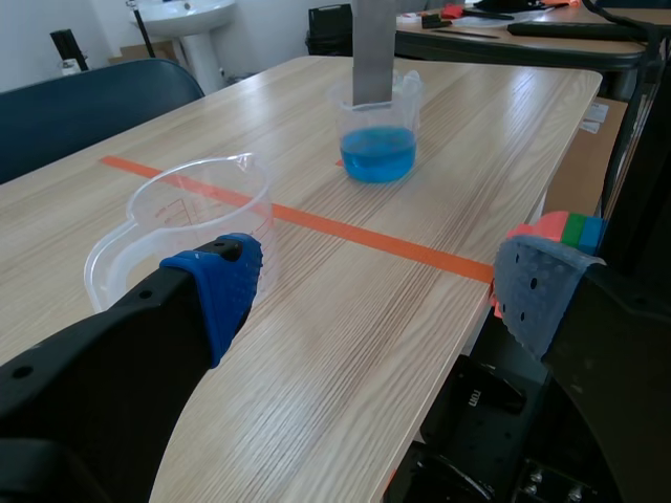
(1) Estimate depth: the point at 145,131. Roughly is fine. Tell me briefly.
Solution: Close to 63 cm.
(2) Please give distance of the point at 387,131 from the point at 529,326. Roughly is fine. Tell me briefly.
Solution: 30 cm or so.
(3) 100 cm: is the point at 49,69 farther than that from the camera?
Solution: Yes.
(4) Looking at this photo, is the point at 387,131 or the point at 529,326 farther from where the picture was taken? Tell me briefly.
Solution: That's the point at 387,131.
